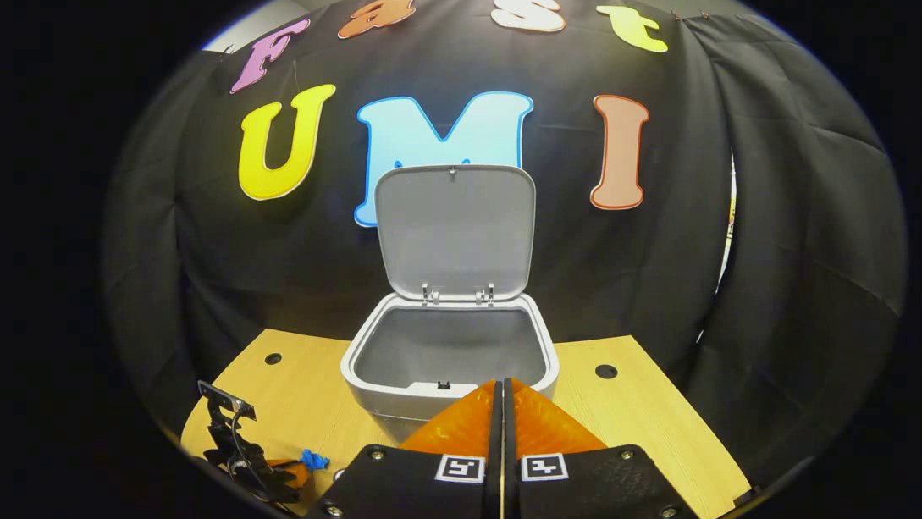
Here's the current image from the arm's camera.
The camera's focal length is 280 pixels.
With the gripper opened to 0.4 m, will the lid at 453,207 fit between the fingers?
1) No 2) Yes
2) Yes
Report the depth value at the lid at 453,207.
1) 0.112 m 2) 0.256 m 3) 0.170 m 4) 0.074 m
2) 0.256 m
